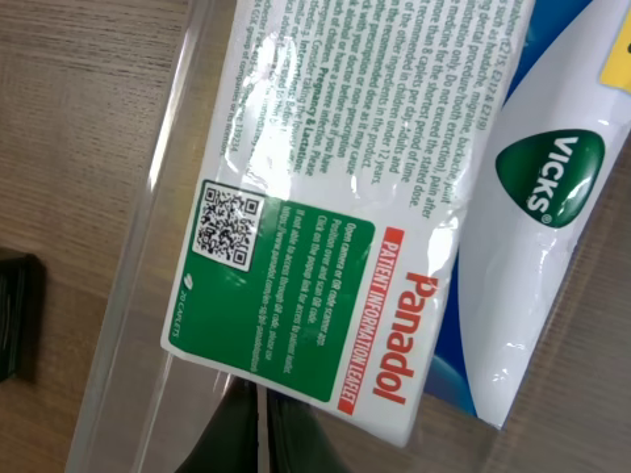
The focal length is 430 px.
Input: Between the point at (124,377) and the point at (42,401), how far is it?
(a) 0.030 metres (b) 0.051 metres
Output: (b)
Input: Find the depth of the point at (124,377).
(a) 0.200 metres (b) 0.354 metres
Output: (a)
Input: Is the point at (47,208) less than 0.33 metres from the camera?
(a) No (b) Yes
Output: (b)
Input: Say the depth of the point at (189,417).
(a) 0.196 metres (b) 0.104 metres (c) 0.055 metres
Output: (a)
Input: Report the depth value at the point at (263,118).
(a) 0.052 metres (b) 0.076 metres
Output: (b)
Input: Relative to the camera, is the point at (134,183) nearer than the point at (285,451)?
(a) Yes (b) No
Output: (b)
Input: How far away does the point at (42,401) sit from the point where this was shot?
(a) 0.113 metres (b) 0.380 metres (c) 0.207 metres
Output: (c)
